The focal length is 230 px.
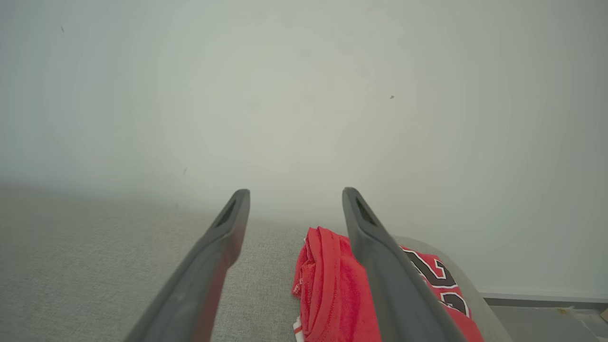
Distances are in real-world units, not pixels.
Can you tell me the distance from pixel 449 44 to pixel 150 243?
0.53 metres

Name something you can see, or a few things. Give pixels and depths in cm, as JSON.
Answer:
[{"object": "garment", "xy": [328, 284], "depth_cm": 22.9}]

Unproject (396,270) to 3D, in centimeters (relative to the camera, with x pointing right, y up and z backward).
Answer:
(2.8, -2.5, -7.0)

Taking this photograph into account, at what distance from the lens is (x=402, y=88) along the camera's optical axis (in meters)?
0.39

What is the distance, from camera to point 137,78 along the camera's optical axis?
0.40m

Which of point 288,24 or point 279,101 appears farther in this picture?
point 279,101

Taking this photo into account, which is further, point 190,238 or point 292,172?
point 292,172

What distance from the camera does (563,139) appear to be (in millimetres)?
412

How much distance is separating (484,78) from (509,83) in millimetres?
47

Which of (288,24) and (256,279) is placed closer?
(256,279)

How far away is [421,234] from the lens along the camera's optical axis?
1.719ft

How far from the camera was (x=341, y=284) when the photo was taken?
0.23m

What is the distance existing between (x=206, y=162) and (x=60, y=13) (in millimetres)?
330

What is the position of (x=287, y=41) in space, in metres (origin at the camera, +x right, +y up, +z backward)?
(-0.026, 0.230, -0.364)

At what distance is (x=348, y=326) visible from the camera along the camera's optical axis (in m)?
0.20

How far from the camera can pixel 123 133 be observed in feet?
1.44

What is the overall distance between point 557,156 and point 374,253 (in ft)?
1.94

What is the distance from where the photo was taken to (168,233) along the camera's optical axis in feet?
1.06
